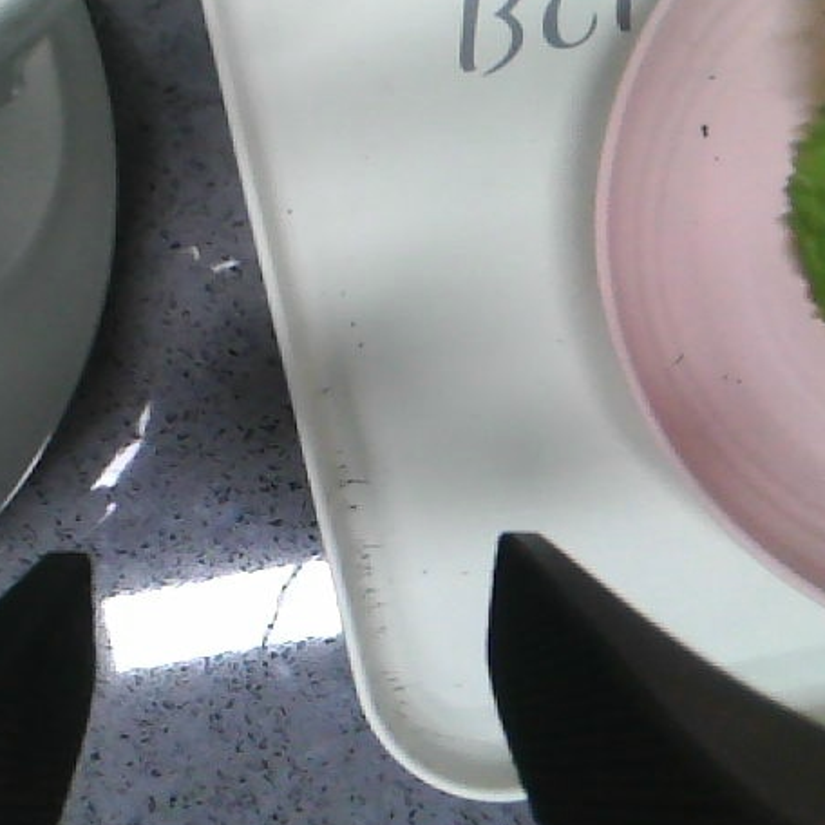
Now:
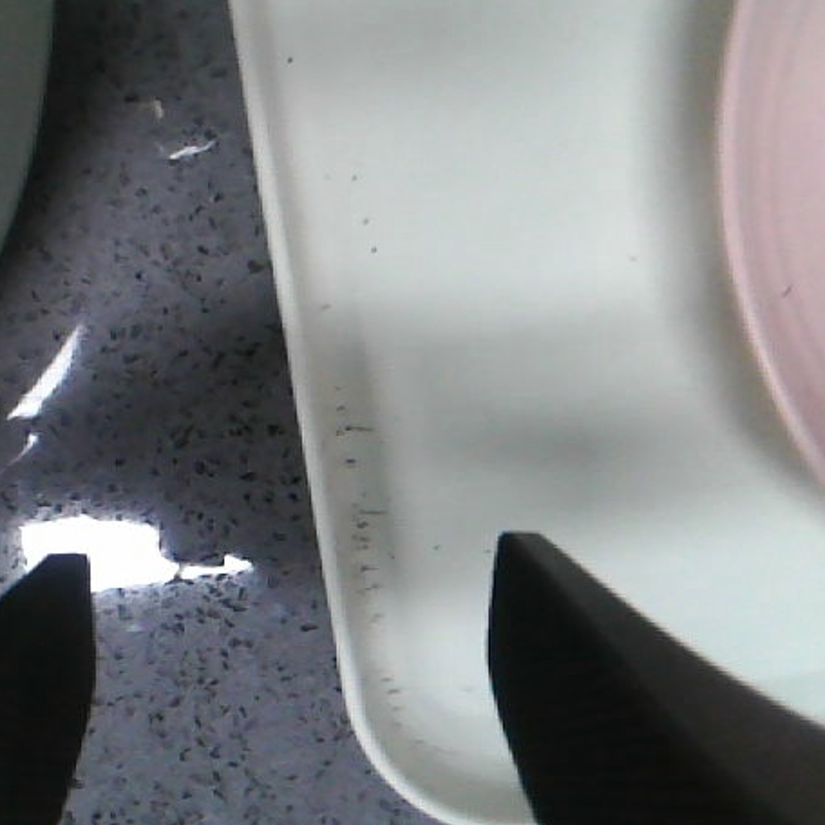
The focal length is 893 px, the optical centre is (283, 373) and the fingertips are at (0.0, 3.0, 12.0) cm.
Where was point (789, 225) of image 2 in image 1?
[675, 309]
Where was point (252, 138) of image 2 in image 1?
[261, 266]
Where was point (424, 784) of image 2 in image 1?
[427, 762]
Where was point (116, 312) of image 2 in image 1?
[170, 402]
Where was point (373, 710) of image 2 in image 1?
[381, 703]
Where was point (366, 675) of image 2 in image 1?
[374, 675]
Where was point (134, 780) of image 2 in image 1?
[201, 769]
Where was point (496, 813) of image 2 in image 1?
[489, 783]
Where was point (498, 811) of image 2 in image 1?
[491, 782]
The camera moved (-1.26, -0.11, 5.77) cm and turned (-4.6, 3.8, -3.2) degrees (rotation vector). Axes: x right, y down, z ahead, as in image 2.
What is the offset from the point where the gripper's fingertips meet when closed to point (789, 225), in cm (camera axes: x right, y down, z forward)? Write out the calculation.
In image 1: (675, 309)
Lens distortion: small
Corrected for the turn = (675, 309) rotated by (4.6, -3.8, 3.2) degrees = (614, 259)
Parallax in x = 614 - 789 = -175 px
Pixels from centre = 614 - 283 = 331 px
Depth = (focal length × move right - pixels from centre × move ahead) / parallax = (893 × (-1.26) - 331 × 5.77) / (-175) = (-1125.18 - 1909.87) / (-175) = -3035.05 / (-175) = 17.3 cm
Right of the camera = (x - centre x) × depth / focal length = (789 - 283) × 17.3 / 893 = 9.8 cm
Down from the camera = (y - centre y) × depth / focal length = (225 - 373) × 17.3 / 893 = -2.9 cm
Offset = (right, down, depth) - fingertips = (9.8, -2.9, 17.3) - (0.0, 3.0, 12.0) = (9.8, -5.9, 5.3) cm
Would closing now pinch that exact spot? no
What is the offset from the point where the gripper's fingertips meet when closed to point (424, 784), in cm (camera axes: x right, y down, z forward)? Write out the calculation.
In image 1: (427, 762)
Lens distortion: small
Corrected for the turn = (427, 762) rotated by (4.6, -3.8, 3.2) degrees = (344, 682)
Parallax in y = 682 - 784 = -102 px
Pixels from centre = 682 - 373 = 309 px
Depth = (focal length × move down - pixels from centre × move ahead) / parallax = (893 × (-0.11) - 309 × 5.77) / (-102) = (-98.23 - 1782.93) / (-102) = -1881.16 / (-102) = 18.4 cm
Right of the camera = (x - centre x) × depth / focal length = (424 - 283) × 18.4 / 893 = 2.9 cm
Down from the camera = (y - centre y) × depth / focal length = (784 - 373) × 18.4 / 893 = 8.5 cm
Offset = (right, down, depth) - fingertips = (2.9, 8.5, 18.4) - (0.0, 3.0, 12.0) = (2.9, 5.5, 6.4) cm
Would closing now pinch that exact spot? no
